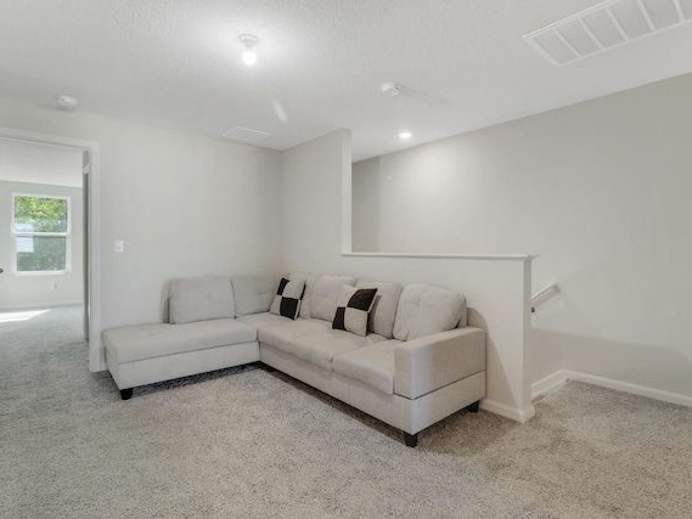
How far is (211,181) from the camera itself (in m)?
4.20

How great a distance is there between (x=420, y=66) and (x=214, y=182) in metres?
2.65

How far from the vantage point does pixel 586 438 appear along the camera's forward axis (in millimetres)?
2201

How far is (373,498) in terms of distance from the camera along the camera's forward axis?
5.55ft

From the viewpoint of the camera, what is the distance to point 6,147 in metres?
4.71

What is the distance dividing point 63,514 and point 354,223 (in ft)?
14.3

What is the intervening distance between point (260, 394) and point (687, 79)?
3.95 metres

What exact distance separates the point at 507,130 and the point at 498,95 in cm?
73

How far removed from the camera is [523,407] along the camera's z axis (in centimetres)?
245

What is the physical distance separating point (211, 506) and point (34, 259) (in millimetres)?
7893

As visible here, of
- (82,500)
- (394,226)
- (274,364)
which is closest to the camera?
(82,500)

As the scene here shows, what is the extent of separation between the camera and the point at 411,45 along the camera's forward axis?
2.28 m

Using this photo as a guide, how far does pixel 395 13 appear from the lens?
6.49 feet

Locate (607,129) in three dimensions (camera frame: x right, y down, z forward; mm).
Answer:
(2152, -1070, 3005)

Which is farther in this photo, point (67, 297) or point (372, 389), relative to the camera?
point (67, 297)

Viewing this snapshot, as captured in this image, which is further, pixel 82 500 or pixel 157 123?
pixel 157 123

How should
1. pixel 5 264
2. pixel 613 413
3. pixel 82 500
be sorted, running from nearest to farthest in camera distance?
pixel 82 500, pixel 613 413, pixel 5 264

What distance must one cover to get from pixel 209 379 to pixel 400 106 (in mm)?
2943

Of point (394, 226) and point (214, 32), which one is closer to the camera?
point (214, 32)

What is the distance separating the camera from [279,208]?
4.77 meters

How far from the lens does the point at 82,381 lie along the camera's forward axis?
324 centimetres

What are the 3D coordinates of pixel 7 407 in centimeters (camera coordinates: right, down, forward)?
(-241, 106, 270)

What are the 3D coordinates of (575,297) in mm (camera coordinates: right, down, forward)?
(2031, 334, 3232)
